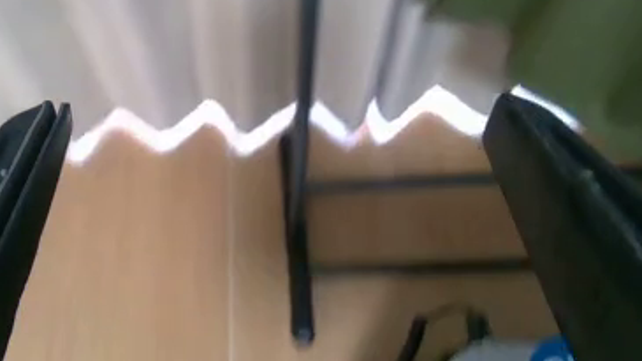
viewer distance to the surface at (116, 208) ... 41.9 in
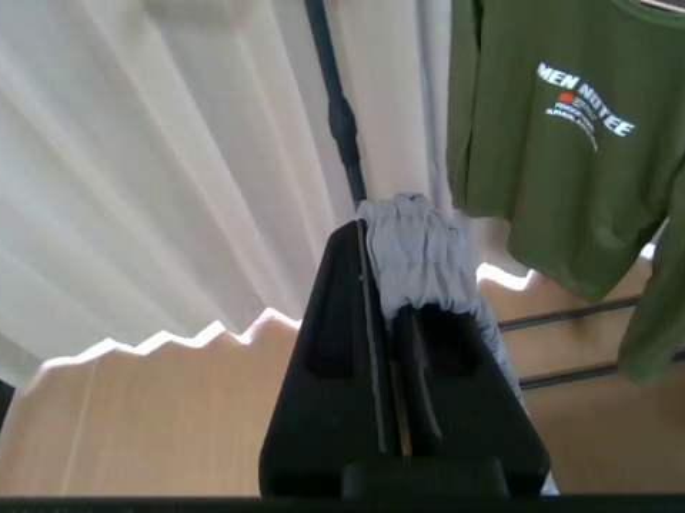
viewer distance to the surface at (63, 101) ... 28.3 in
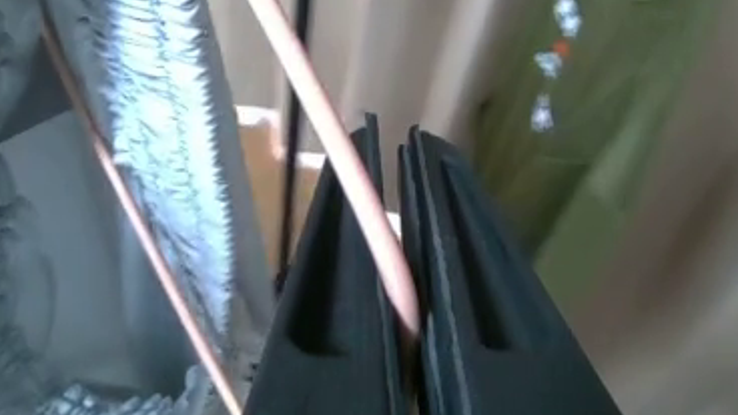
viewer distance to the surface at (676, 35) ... 11.3 in
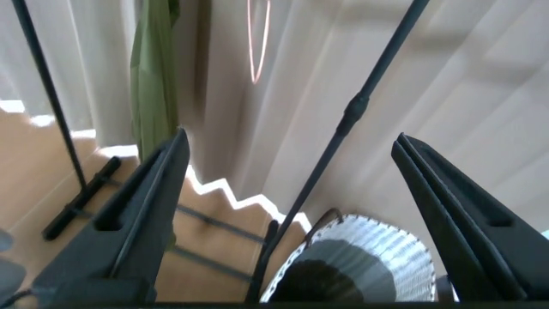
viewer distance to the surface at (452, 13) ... 22.3 in
